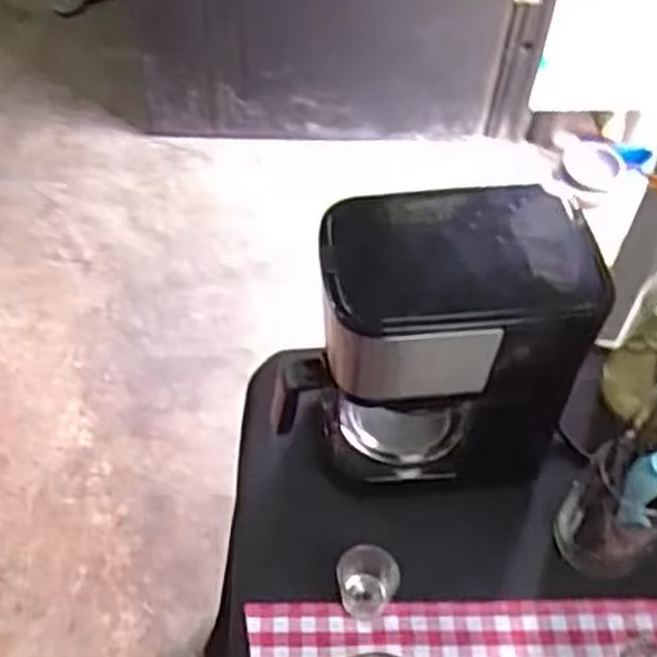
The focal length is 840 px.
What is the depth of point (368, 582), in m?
0.667
